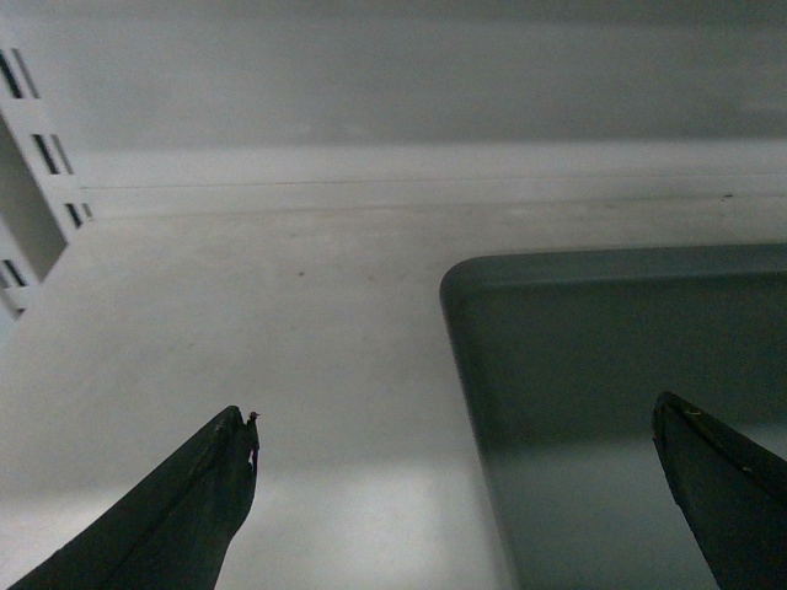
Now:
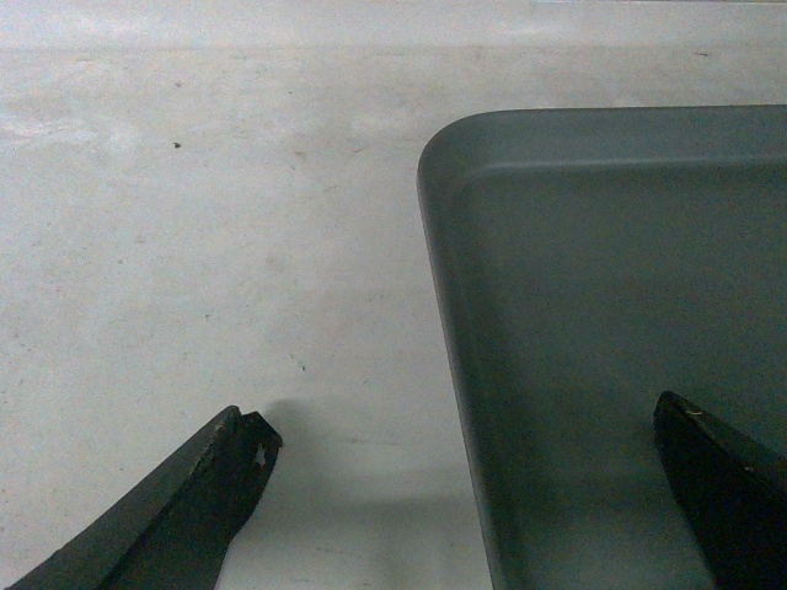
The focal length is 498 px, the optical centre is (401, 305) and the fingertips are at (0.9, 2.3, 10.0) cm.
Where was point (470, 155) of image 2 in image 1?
[467, 279]
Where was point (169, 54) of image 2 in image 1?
[282, 215]
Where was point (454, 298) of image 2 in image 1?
[462, 357]
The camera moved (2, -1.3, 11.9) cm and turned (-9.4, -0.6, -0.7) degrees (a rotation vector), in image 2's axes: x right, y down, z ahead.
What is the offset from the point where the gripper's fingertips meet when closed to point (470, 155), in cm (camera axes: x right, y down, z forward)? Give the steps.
In image 1: (467, 279)
Lens distortion: small
Corrected for the turn = (467, 279) rotated by (9.4, 0.6, 0.7) degrees = (475, 196)
Shift in y = 196 − 155 = 41 px
Pixels from centre = 196 − 305 = -109 px
Depth = (focal length × move down − pixels from centre × move ahead) / shift = (498 × (-1.3) − (-109) × 11.9) / 41 = (-647.4 − (-1297.1)) / 41 = 649.7 / 41 = 15.8 cm
Right of the camera = (x − centre x) × depth / focal length = (470 − 401) × 15.8 / 498 = 2.2 cm
Down from the camera = (y − centre y) × depth / focal length = (155 − 305) × 15.8 / 498 = -4.8 cm
From the fingertips = (right, down, depth) − fingertips = (2.2, -4.8, 15.8) − (0.9, 2.3, 10.0) = (1.3, -7.1, 5.8) cm
Between the fingers? no
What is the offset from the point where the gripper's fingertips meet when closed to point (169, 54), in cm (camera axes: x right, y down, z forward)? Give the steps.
In image 1: (282, 215)
Lens distortion: small
Corrected for the turn = (282, 215) rotated by (9.4, 0.6, 0.7) degrees = (284, 126)
Shift in x = 284 − 169 = 115 px
Pixels from centre = 284 − 401 = -117 px
Depth = (focal length × move right − pixels from centre × move ahead) / shift = (498 × 2 − (-117) × 11.9) / 115 = (996 − (-1392.3)) / 115 = 2388.3 / 115 = 20.8 cm
Right of the camera ≈ -9.8 cm
Down from the camera ≈ -10.6 cm
From the fingertips = (right, down, depth) − fingertips = (-9.8, -10.6, 20.8) − (0.9, 2.3, 10.0) = (-10.7, -12.9, 10.8) cm
Between the fingers? no
